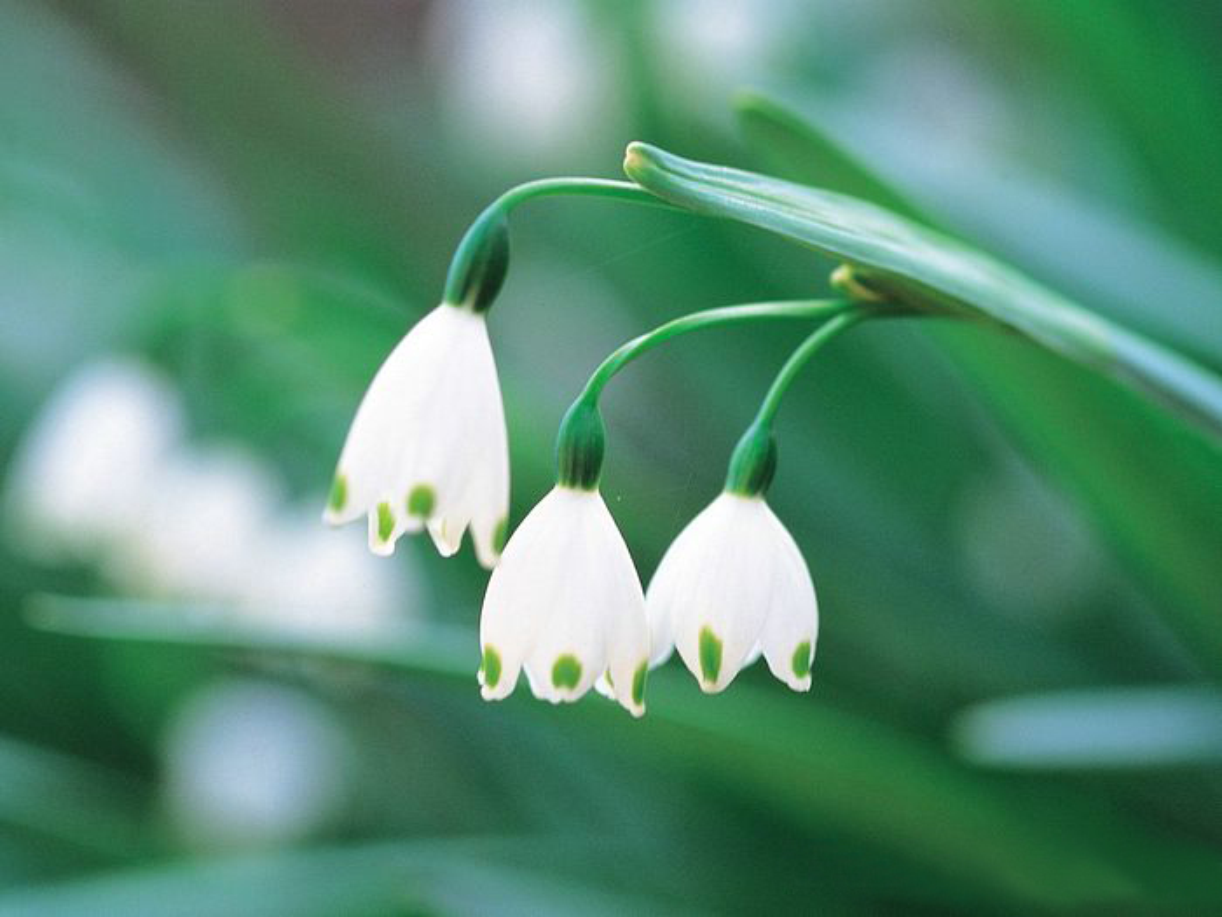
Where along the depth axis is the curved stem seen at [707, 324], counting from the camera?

20.9 cm

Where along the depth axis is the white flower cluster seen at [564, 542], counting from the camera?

21.2 cm

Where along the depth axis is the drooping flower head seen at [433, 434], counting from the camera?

21.3 cm

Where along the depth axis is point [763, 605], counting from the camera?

21.5 cm

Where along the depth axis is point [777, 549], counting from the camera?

21.6 cm

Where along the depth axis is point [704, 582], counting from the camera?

21.5 cm

